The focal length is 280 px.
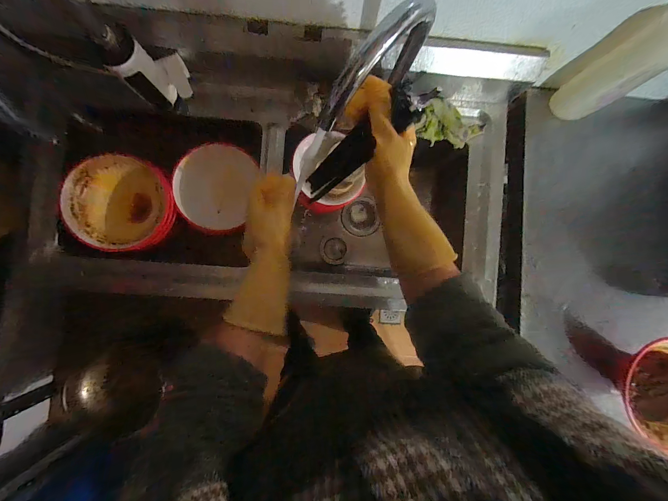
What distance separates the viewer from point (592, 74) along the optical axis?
1.755ft

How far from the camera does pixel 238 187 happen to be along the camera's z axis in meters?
0.731

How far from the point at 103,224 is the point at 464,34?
80.8 cm

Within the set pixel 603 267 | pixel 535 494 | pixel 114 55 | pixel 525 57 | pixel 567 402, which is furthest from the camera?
pixel 603 267

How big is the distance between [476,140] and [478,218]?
17.2 cm

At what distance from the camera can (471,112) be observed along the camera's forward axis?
0.604 metres

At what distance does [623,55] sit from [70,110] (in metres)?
1.110

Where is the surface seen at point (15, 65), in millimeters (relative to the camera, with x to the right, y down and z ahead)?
(-628, -365, 558)

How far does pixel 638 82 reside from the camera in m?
0.496

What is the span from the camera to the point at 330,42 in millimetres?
499

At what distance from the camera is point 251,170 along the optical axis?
739 millimetres

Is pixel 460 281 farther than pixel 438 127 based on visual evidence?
No

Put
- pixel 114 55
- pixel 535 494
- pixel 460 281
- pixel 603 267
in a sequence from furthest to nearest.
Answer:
pixel 603 267
pixel 114 55
pixel 460 281
pixel 535 494

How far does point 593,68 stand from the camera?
1.739 feet

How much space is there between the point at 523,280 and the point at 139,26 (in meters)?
0.868

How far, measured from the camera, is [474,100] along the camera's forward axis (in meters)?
0.591

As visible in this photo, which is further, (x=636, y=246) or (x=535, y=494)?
(x=636, y=246)

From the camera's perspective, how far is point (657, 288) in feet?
2.136

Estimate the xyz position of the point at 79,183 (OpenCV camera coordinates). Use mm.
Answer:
(-536, -142, 598)

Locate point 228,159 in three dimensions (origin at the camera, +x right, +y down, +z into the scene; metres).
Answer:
(-0.264, -0.227, 0.709)

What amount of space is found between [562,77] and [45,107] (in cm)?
109.3

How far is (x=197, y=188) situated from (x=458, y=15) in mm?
620
